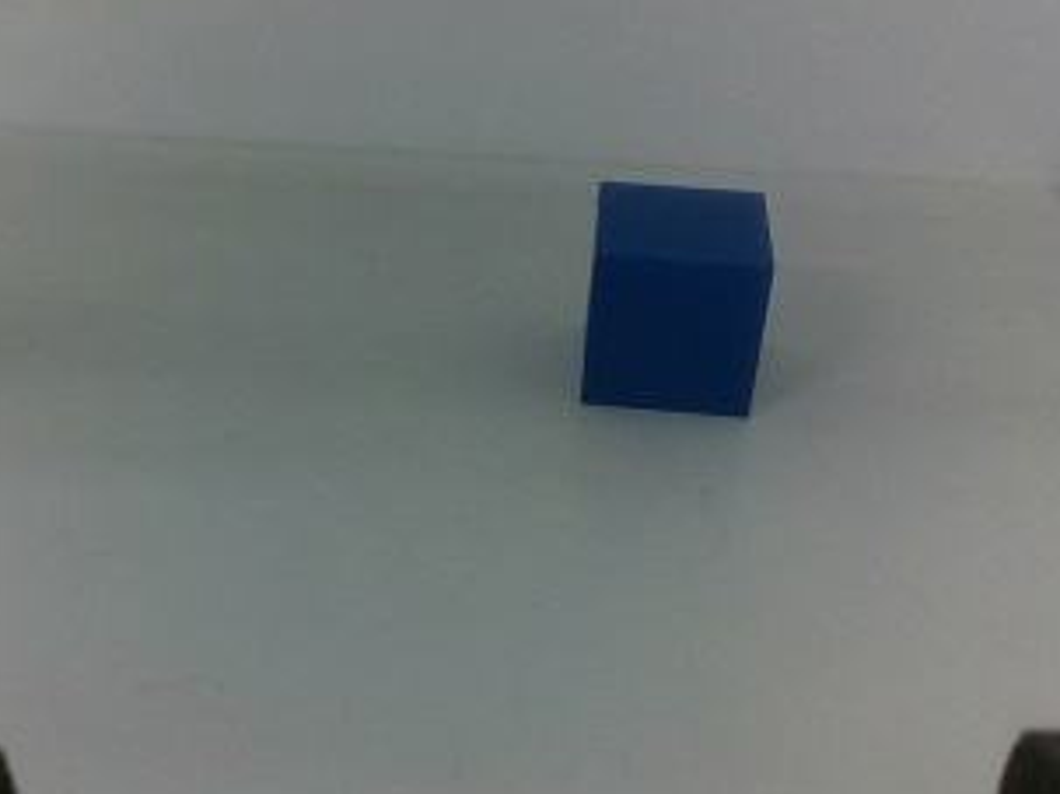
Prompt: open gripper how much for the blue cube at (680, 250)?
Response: Looks like 48 mm.

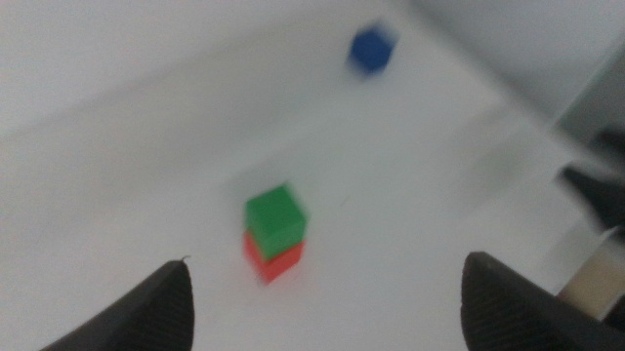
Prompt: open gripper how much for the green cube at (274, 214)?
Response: Looks like 59 mm.

